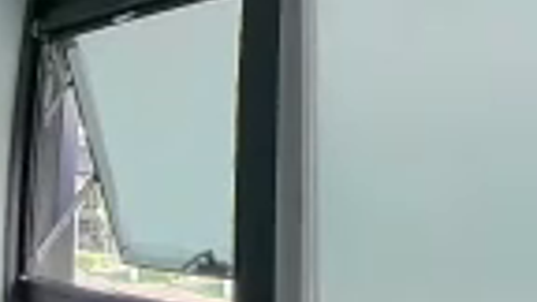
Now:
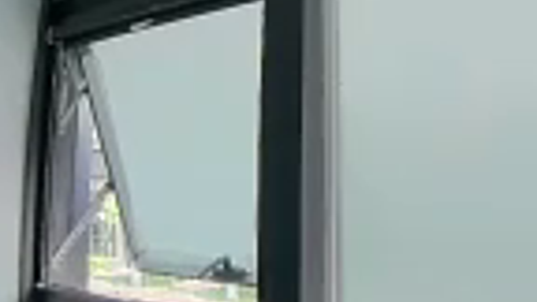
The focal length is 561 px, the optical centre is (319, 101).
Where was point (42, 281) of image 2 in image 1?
[26, 274]
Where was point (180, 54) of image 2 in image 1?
[163, 46]
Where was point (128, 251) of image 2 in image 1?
[117, 246]
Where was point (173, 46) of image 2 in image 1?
[156, 38]
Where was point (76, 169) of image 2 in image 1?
[61, 163]
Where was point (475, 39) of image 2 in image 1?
[456, 30]
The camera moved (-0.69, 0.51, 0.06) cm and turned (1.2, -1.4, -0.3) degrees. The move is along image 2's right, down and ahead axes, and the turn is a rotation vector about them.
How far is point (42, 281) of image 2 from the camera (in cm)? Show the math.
Same point in image 1: (26, 274)
Lens distortion: too large to triangulate
Depth ~ 141.4 cm
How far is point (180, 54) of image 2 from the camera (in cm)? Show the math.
Same point in image 1: (163, 46)
Lens distortion: small
Corrected for the turn = (163, 46) rotated by (-1.2, 1.4, 0.3) degrees = (178, 57)
Disparity in y = 57 - 54 = 3 px, too small to triangulate
Depth ~ 130.2 cm
